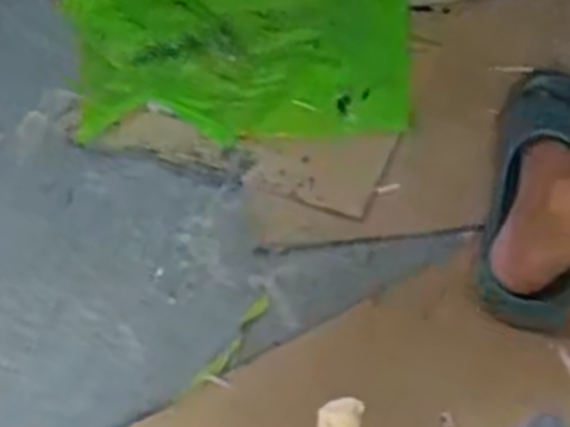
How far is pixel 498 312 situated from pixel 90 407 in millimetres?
359

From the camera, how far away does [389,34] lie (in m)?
1.029

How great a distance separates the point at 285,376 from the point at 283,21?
420 mm

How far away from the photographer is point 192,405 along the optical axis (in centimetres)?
78.9

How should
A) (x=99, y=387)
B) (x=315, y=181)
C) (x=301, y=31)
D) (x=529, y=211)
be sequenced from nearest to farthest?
1. (x=529, y=211)
2. (x=99, y=387)
3. (x=315, y=181)
4. (x=301, y=31)

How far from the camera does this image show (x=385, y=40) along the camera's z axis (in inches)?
40.29

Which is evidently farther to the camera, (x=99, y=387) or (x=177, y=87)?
(x=177, y=87)

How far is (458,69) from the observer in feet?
3.318

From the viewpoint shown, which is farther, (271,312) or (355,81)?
(355,81)

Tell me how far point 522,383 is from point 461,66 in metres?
0.386

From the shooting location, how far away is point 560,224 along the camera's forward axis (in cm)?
71.7

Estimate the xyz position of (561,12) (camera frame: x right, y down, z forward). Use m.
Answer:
(0.310, -0.226, 1.043)

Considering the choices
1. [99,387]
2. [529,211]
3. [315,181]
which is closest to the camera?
[529,211]

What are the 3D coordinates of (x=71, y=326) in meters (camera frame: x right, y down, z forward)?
(-0.189, 0.100, 0.849)

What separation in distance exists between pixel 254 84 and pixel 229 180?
0.403ft

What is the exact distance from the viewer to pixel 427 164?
0.930 metres

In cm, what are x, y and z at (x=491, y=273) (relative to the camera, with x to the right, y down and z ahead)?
(18.0, 5.2, 81.4)

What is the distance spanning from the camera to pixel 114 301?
2.836 ft

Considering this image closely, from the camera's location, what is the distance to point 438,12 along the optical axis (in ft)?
3.500

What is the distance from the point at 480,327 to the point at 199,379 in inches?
9.62

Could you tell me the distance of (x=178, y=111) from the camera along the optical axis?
0.975 meters

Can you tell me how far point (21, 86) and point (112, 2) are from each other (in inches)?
5.40
